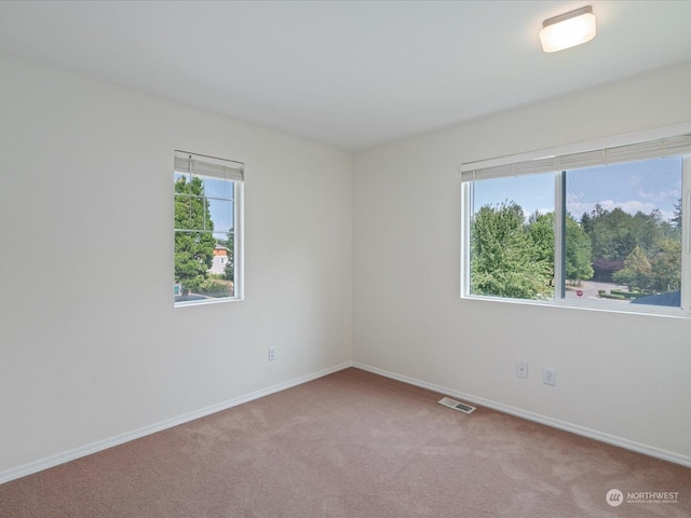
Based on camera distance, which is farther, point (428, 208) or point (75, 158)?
point (428, 208)

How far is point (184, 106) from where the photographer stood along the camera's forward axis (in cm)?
289

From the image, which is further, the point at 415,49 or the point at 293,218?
the point at 293,218

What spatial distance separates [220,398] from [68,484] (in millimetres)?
1137

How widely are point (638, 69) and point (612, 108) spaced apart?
0.25m

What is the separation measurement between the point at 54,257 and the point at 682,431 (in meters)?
3.97

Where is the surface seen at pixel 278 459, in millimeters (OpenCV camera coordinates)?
(-421, 1250, 2369)

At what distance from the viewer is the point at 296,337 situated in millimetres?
3721

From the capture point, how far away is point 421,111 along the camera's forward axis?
3006 mm

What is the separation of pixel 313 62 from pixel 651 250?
8.09 ft

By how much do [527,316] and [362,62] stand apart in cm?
220

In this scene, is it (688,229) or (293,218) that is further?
(293,218)

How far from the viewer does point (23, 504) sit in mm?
1950

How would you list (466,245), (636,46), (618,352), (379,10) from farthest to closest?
(466,245), (618,352), (636,46), (379,10)

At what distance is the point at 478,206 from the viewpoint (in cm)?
332

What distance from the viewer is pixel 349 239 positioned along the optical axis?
4.25m

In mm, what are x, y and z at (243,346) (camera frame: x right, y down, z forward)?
(-884, 762, 3287)

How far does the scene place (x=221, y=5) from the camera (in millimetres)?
1749

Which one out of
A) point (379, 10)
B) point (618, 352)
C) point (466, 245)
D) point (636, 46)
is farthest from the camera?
point (466, 245)

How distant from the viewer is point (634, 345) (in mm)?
2467

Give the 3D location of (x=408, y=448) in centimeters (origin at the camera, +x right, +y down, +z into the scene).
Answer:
(42, 125, 250)

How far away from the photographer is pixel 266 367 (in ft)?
11.3

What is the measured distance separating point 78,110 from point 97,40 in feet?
1.93
